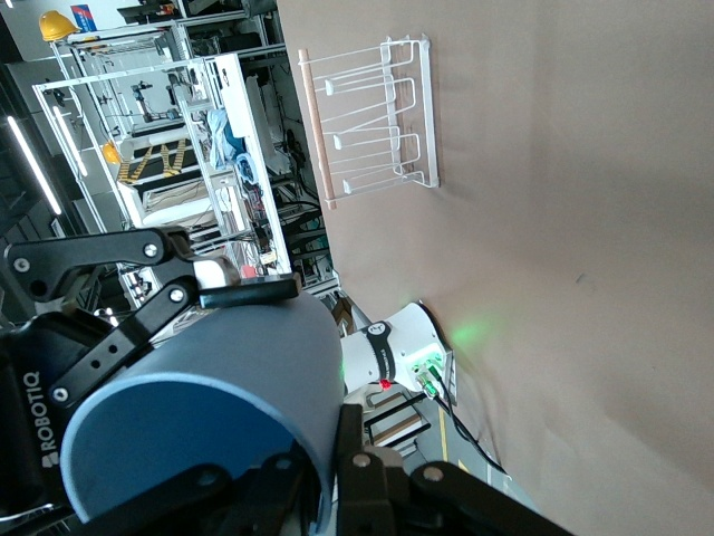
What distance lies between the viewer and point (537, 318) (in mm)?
615

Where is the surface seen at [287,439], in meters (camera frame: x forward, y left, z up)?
(0.196, 0.033, -0.077)

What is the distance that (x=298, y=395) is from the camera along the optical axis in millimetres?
127

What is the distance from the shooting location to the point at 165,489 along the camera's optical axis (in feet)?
0.344

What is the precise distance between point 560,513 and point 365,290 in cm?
78.2

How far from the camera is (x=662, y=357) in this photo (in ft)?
1.469

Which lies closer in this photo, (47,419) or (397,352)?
(47,419)

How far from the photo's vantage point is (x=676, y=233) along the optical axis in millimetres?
394

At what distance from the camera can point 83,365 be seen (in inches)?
7.65

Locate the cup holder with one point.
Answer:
(373, 111)

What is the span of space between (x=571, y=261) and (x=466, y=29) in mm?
329

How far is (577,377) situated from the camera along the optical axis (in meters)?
0.578

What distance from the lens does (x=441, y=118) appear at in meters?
0.680

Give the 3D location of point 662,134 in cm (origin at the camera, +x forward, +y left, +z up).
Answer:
(37.7, -26.7, 11.9)

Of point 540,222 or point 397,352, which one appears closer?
point 540,222

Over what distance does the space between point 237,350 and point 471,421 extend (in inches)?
35.34

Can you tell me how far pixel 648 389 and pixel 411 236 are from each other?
1.738ft

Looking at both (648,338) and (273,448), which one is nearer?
(273,448)
